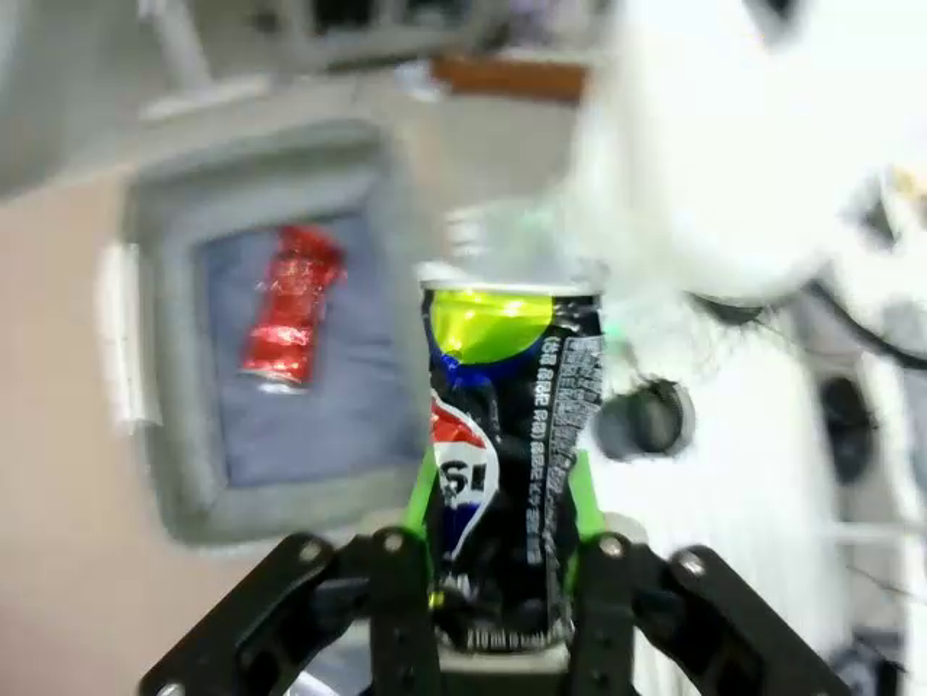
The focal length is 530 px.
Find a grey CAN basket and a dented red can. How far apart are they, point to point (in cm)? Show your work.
Grey CAN basket: pixel (174, 435), depth: about 35.2 cm
Dented red can: pixel (290, 305), depth: about 38.2 cm
Difference across the image: about 13.1 cm
Depth difference = 38.2 - 35.2 = 3.0 cm
Straight-line distance = sqrt(difference across the image^2 + depth difference^2) = sqrt(13.1^2 + 3.0^2) = 13.4 cm
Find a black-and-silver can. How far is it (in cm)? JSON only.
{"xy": [507, 435], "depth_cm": 12.4}
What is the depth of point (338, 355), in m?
0.415
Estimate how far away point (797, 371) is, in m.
0.645
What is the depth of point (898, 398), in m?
0.529
